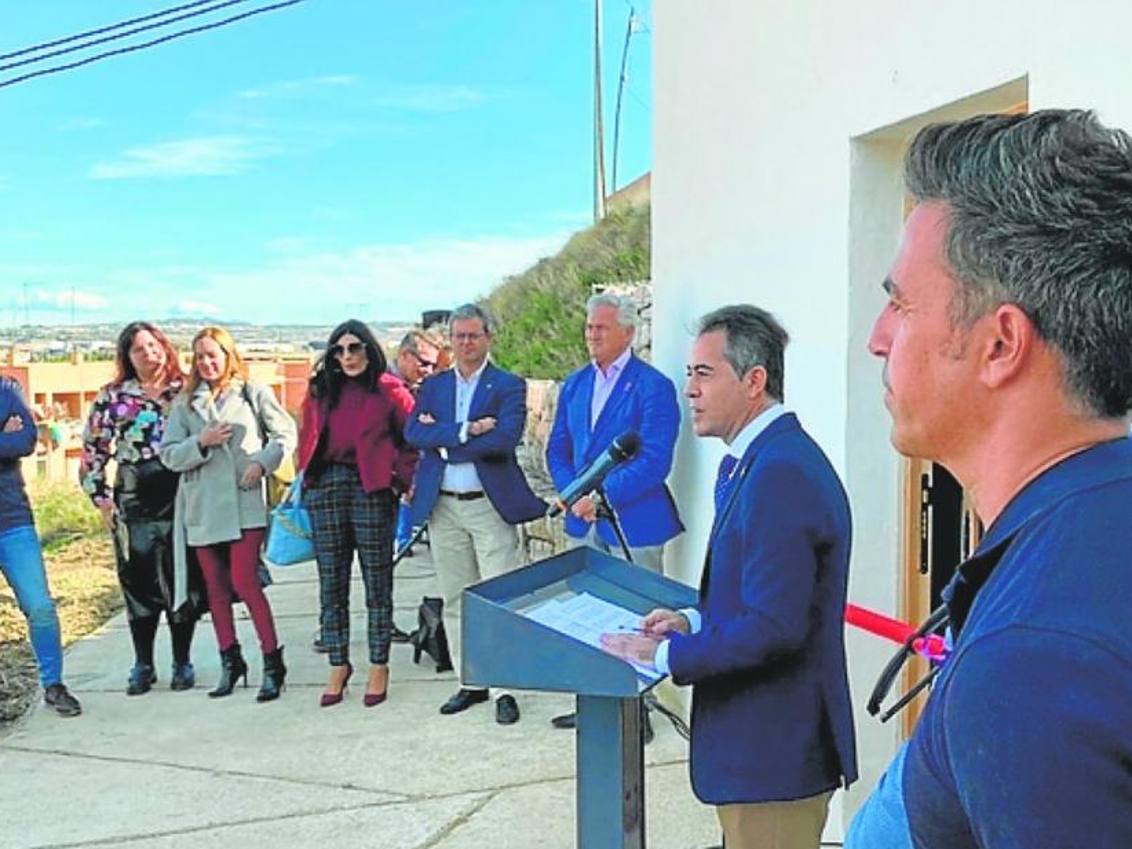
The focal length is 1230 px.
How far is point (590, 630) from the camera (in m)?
2.55
